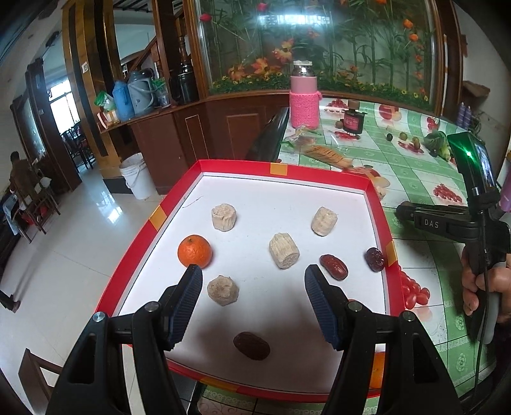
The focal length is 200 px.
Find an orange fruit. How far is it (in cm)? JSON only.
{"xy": [194, 250], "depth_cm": 16.9}
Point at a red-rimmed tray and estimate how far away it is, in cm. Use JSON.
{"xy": [274, 198], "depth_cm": 25.8}
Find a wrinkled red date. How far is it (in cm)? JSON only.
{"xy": [332, 264], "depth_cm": 16.8}
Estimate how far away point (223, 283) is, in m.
0.156
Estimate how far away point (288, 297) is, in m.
0.160
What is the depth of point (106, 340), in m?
0.048
